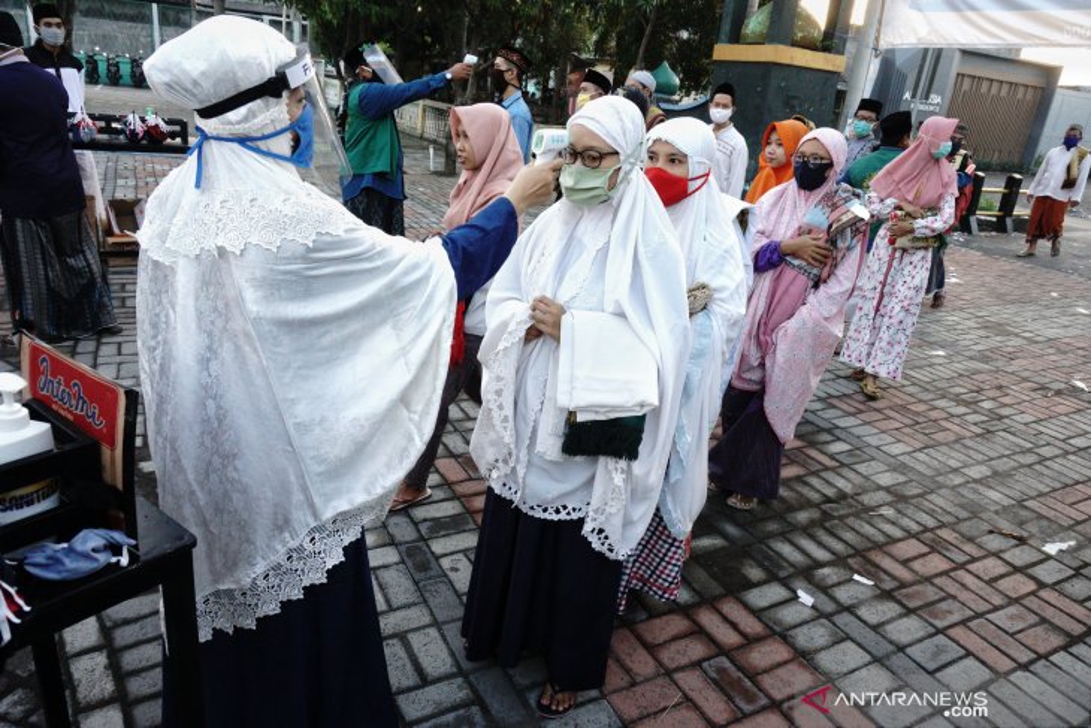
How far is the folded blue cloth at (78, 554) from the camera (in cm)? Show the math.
Opposite edges: (23, 570), (134, 540)
True span ≈ 20.5 cm
Span in the image = √((134 - 23)² + (570 - 540)²) = 115 px
Focal length ≈ 730 px
Depth = focal length · true span / span in the image = 730 · 20.5 / 115 = 130.1 cm
